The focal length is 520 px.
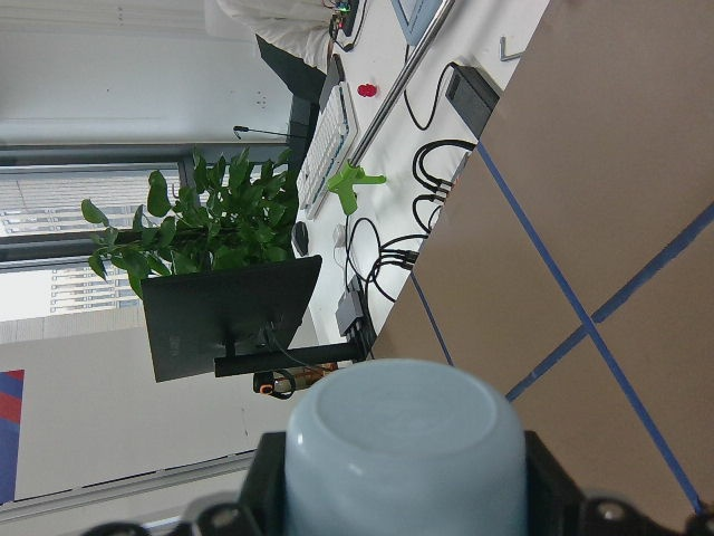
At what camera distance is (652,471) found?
1.335 feet

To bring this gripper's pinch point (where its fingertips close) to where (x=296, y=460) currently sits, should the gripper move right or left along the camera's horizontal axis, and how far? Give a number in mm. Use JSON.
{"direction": "left", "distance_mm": 26}

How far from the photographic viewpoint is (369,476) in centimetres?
10.5

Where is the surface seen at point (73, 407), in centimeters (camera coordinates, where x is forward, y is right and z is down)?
(224.6, -124.2, 60.3)

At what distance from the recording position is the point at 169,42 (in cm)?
327.9

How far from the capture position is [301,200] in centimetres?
147.3

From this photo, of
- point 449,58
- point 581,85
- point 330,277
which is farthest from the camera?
point 330,277

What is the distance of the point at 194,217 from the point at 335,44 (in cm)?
201.9

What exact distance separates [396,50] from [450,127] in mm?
231

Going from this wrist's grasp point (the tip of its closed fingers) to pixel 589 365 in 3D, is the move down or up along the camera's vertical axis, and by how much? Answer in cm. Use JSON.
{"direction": "down", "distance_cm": 2.9}

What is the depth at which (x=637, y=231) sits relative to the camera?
0.40m

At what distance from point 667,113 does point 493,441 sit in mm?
348

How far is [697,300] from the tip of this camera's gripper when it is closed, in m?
0.30

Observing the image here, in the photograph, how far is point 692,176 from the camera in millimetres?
353

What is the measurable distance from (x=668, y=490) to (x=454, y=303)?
0.32 metres

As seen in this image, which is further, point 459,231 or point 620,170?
point 459,231

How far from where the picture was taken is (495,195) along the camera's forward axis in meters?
0.56

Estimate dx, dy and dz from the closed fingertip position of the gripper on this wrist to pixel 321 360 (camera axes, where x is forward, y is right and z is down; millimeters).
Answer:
(978, -94, 144)

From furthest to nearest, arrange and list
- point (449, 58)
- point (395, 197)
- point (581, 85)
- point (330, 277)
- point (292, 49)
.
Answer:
point (292, 49) → point (330, 277) → point (395, 197) → point (449, 58) → point (581, 85)

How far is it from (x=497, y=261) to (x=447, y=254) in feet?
0.33

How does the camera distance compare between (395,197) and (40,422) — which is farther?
(40,422)

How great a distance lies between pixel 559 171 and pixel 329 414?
16.22 inches

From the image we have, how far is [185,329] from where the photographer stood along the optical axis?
101.9 cm

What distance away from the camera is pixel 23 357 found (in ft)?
7.71

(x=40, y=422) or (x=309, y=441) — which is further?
(x=40, y=422)

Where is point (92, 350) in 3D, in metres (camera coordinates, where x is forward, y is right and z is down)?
(2.438, -1.257, 0.386)

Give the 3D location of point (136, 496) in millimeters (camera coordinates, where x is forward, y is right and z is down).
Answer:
(1128, -486, 498)
